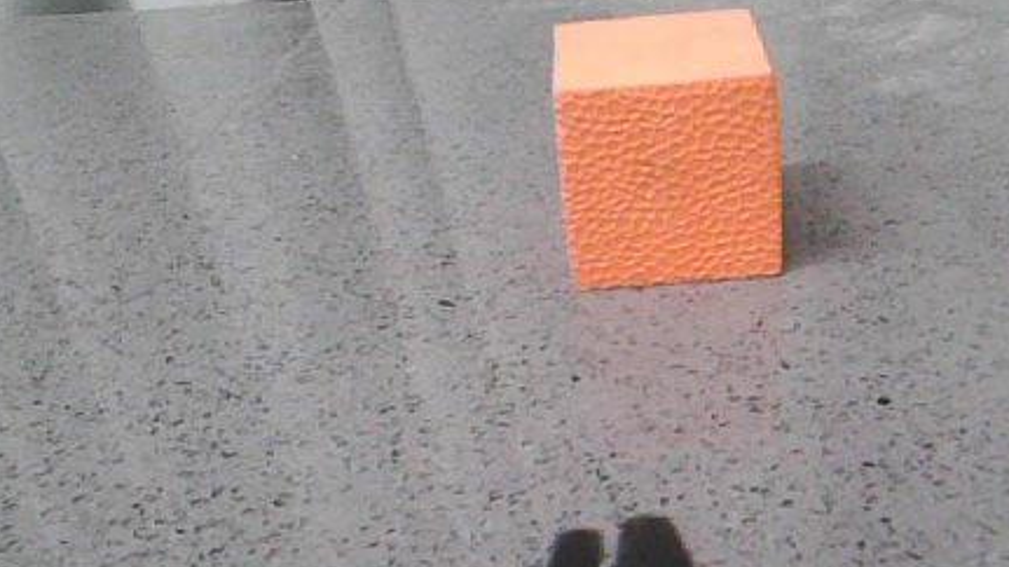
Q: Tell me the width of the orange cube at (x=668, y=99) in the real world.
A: My estimate is 58 millimeters.
